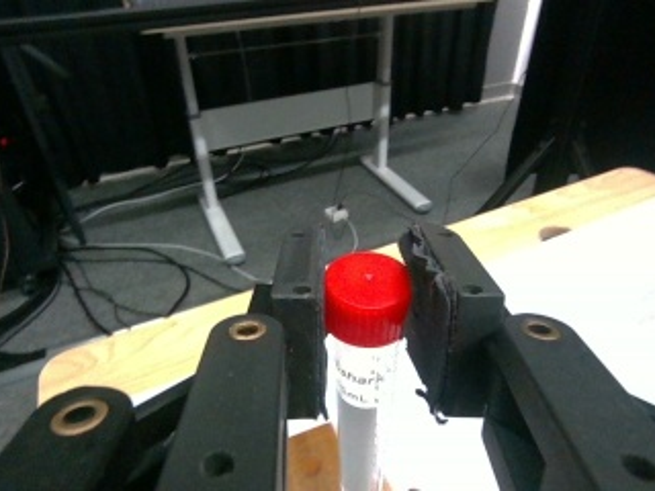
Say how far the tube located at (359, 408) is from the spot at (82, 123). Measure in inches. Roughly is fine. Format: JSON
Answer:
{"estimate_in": 82}
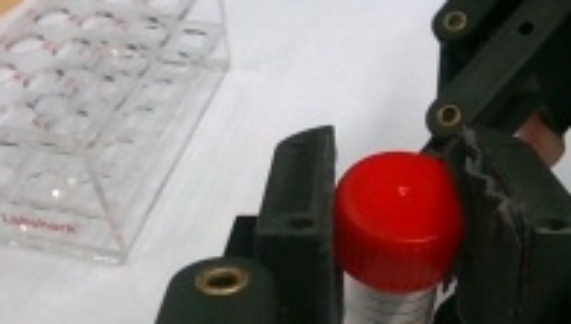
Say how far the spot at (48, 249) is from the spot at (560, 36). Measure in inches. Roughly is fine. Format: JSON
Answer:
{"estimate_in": 10}
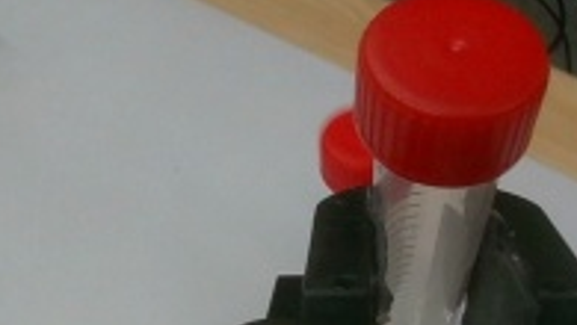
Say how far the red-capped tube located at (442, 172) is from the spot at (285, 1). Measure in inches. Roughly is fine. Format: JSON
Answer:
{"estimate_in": 16}
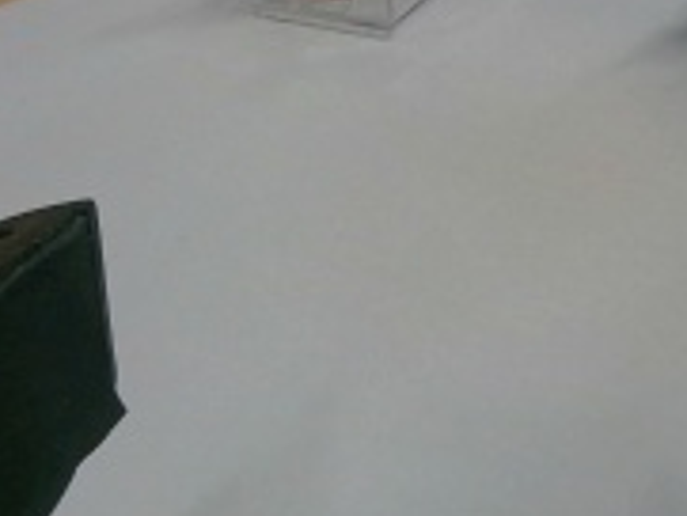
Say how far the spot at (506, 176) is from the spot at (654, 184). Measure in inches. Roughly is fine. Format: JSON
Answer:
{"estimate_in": 2}
